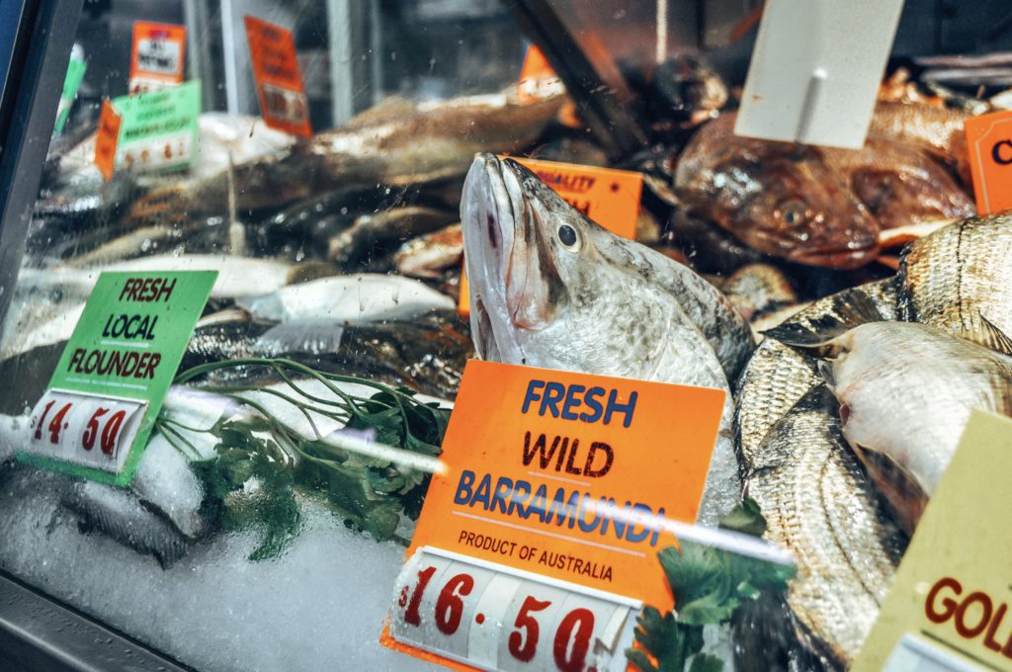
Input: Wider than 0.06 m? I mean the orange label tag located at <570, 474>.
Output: Yep
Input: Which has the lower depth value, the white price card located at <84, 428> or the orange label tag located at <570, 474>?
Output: The orange label tag
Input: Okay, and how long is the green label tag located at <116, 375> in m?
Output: 0.142 m
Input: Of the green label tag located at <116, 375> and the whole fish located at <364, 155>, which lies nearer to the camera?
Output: The green label tag
